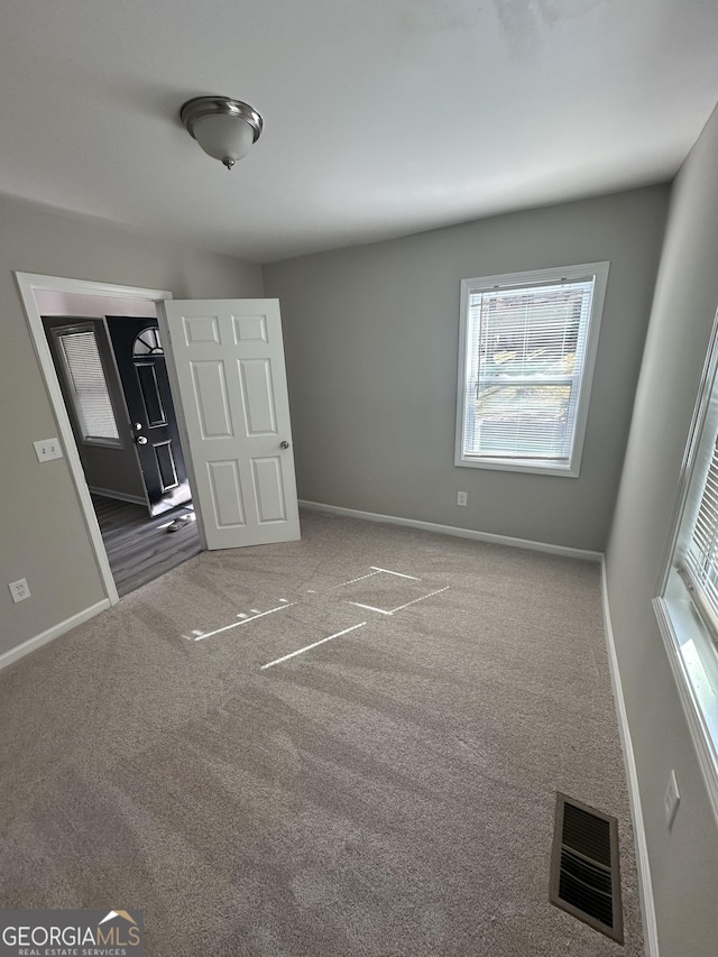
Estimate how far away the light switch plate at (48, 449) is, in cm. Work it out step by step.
Edges: (35, 453), (61, 447)
True size ~ 16.1 cm
Size in the image = sqrt((61 - 35)**2 + (453 - 447)**2) = 27 px
Focal length ~ 380 px
Depth = focal length * true size / size in the image = 380 * 16.1 / 27 = 226.6 cm
